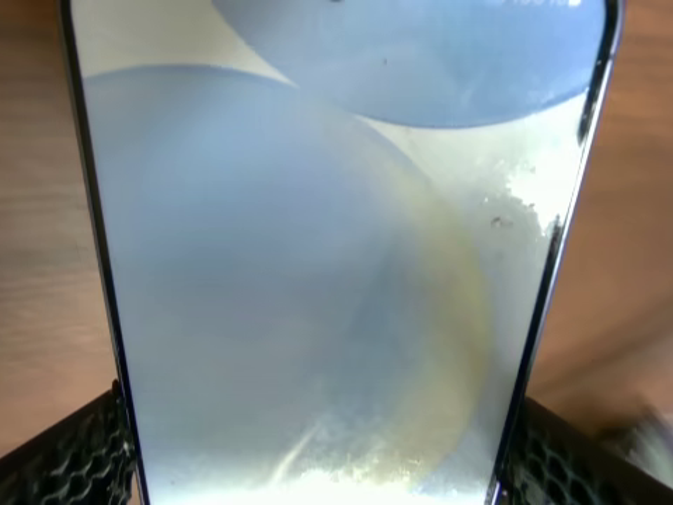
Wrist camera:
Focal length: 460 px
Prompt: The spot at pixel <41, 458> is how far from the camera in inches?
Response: 2.5 inches

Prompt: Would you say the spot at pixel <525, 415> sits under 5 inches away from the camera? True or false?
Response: True

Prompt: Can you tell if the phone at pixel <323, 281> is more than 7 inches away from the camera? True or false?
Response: False

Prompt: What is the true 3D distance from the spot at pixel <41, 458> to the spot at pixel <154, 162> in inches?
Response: 1.8 inches

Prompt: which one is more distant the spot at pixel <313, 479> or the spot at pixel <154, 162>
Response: The spot at pixel <313, 479>

